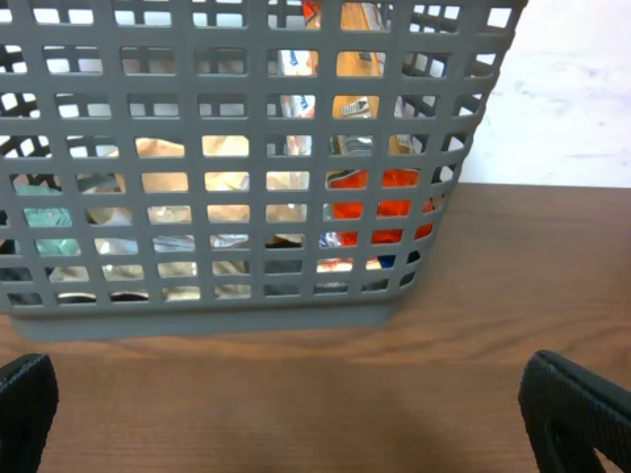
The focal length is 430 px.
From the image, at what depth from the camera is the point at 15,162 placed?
0.712 ft

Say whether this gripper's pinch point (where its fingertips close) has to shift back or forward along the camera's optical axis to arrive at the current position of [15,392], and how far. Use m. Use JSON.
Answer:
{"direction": "back", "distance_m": 0.026}

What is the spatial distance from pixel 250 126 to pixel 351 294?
0.15 metres

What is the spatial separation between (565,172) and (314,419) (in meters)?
0.56

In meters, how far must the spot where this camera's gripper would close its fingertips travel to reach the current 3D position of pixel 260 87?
0.17

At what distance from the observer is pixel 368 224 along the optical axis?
0.28m

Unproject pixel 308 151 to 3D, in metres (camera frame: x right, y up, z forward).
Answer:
(-0.005, 0.050, 0.254)

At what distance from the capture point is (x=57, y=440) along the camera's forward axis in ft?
0.27

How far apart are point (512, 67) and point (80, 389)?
24.08 inches

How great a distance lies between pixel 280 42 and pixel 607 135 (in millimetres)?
589

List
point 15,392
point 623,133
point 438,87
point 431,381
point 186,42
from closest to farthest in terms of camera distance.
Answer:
point 15,392
point 186,42
point 438,87
point 431,381
point 623,133

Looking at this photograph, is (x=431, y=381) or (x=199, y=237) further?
(x=431, y=381)

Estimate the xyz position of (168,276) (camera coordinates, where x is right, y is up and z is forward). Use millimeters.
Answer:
(-100, -27, 286)

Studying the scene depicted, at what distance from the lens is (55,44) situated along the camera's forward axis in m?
0.19

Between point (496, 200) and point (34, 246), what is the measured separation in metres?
0.54

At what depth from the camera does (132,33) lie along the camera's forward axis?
192 mm

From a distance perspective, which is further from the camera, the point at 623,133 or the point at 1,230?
the point at 623,133

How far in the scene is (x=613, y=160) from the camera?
0.63 metres

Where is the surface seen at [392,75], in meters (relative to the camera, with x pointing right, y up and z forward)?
(0.040, 0.085, 0.227)

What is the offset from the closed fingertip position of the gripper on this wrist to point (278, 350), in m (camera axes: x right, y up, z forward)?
(-0.024, -0.053, 0.234)

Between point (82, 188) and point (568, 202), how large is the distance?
0.60 m

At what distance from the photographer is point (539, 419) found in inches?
3.38

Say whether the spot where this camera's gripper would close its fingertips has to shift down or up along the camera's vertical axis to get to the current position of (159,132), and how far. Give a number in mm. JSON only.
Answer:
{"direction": "up", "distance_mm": 90}

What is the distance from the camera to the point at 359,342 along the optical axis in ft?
1.12

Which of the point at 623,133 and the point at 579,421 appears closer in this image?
the point at 579,421

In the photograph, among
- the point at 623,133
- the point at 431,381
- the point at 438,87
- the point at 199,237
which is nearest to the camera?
the point at 438,87

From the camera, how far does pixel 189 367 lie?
30.6cm
